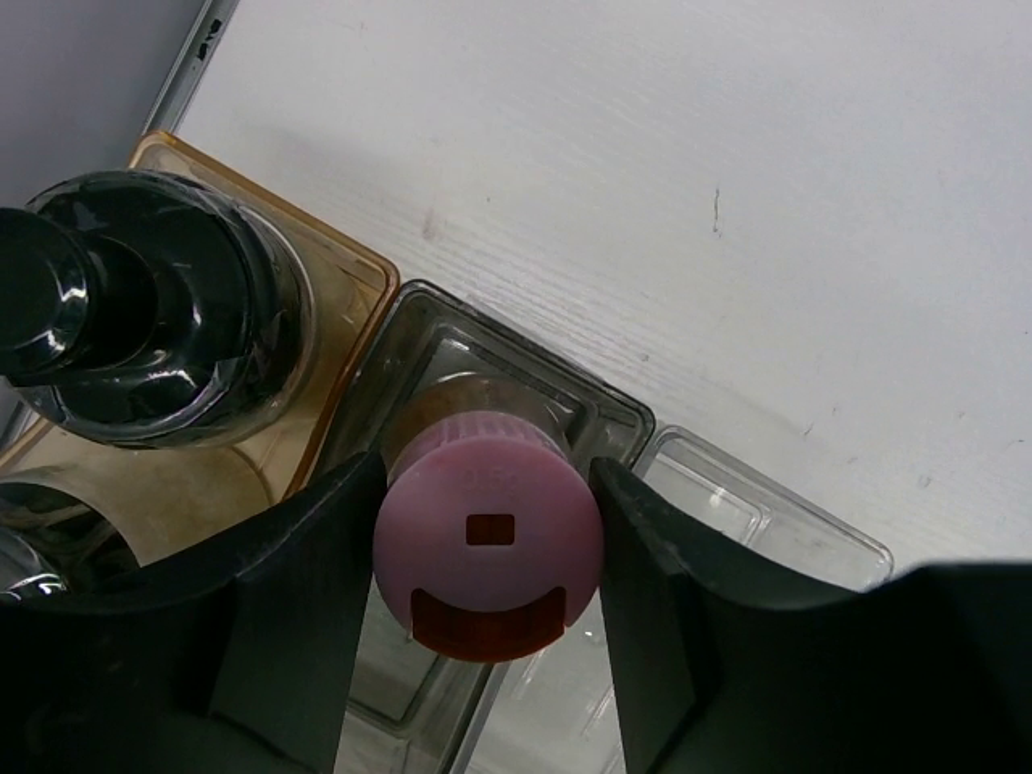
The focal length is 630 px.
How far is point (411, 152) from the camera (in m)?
0.23
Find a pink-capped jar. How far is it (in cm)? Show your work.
Location: (487, 531)
Endpoints: (379, 518), (599, 518)
Size in pixels = 599 − 379 = 220 px
Physical size ≈ 3.9 cm
Distance from the camera = focal length × physical size ÷ size in pixels = 630 × 3.9 ÷ 220 = 11.2 cm
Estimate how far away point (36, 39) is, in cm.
20.7
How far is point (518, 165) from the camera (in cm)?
23.4
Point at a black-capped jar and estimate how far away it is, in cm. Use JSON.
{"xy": [153, 307], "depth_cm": 10.9}
